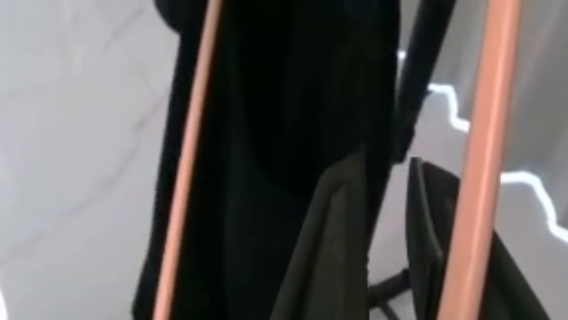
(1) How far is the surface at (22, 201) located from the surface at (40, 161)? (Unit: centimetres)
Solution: I'd say 11.7 centimetres.
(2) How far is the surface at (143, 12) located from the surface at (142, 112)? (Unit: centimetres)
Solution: I'd say 40.8 centimetres.
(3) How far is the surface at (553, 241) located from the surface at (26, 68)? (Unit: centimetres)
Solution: I'd say 138.2 centimetres.
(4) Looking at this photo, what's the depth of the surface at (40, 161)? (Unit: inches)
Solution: It's about 59.5 inches away.
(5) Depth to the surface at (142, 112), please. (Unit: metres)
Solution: That's 1.652 metres.
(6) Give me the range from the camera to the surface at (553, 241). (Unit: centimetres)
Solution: Roughly 145.1 centimetres from the viewpoint.
